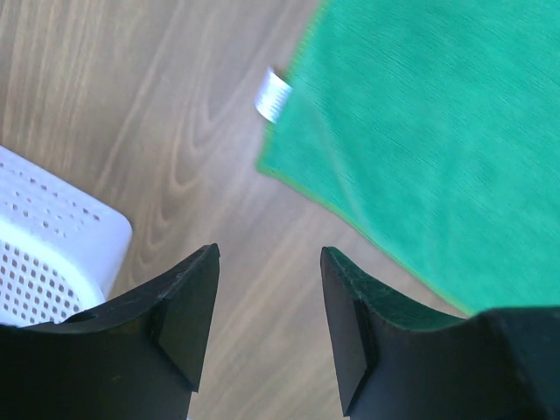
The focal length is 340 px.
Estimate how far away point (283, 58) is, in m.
0.215
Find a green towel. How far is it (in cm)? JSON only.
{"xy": [416, 127], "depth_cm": 21.7}
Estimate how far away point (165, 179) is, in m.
0.263
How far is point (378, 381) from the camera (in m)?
0.063
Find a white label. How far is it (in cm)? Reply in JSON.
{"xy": [275, 91], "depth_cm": 22.1}
